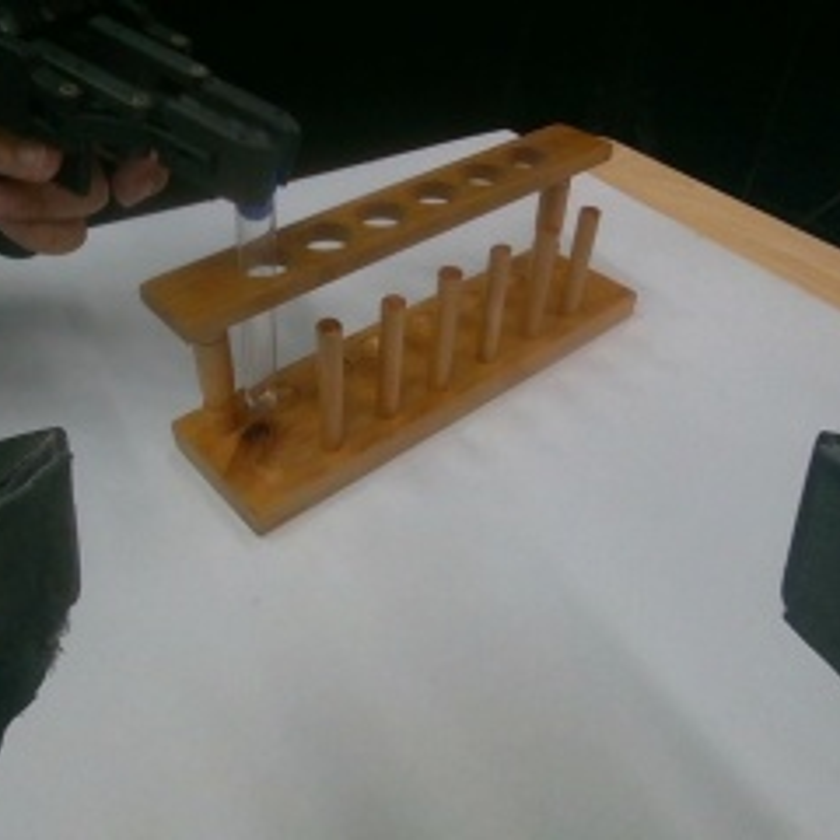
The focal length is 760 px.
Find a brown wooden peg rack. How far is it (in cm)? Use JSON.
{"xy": [386, 379], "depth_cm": 31.3}
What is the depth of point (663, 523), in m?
0.30
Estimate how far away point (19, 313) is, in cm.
42.2
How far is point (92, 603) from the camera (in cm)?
27.6
